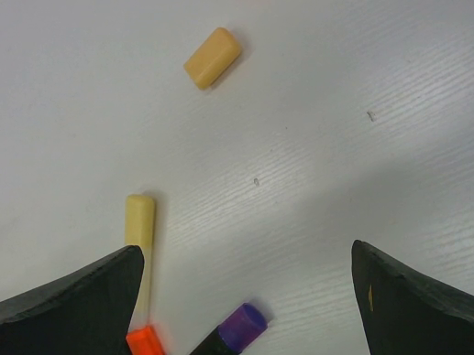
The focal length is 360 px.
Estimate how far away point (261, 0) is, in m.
0.250
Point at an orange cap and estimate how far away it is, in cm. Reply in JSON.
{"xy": [143, 342], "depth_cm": 30.8}
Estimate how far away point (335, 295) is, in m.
0.261
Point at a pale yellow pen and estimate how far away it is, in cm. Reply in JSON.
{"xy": [139, 214], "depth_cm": 28.7}
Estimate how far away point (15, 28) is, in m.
0.326
